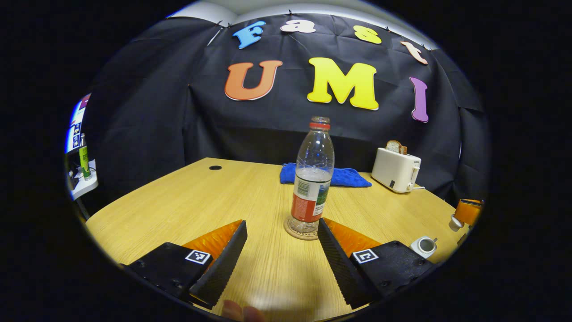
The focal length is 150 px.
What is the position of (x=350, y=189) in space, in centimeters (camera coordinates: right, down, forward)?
(21.2, 9.5, 42.5)

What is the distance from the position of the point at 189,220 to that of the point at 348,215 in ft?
1.11

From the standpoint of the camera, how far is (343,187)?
0.45m

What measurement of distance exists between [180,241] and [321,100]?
669mm

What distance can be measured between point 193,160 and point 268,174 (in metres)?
0.48

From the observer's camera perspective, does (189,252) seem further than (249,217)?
No

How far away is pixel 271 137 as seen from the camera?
0.60 meters

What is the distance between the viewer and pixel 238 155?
25.78 inches

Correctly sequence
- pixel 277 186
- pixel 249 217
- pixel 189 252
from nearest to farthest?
pixel 189 252
pixel 249 217
pixel 277 186

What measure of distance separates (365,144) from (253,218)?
56.1cm

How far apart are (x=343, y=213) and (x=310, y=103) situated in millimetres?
491

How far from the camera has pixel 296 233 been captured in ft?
0.73

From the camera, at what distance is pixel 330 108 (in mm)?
536

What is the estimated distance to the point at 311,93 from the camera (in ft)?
1.75

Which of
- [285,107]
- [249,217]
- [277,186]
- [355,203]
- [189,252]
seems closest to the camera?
[189,252]

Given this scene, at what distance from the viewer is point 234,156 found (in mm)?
660

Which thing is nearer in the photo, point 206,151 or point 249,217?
point 249,217

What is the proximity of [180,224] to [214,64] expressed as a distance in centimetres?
87.4

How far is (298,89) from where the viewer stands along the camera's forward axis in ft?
1.78

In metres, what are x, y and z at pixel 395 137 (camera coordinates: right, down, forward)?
(0.542, -0.149, 0.539)

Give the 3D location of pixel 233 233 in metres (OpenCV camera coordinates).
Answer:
(-0.049, 0.073, 0.112)

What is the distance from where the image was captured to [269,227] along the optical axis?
0.24 meters
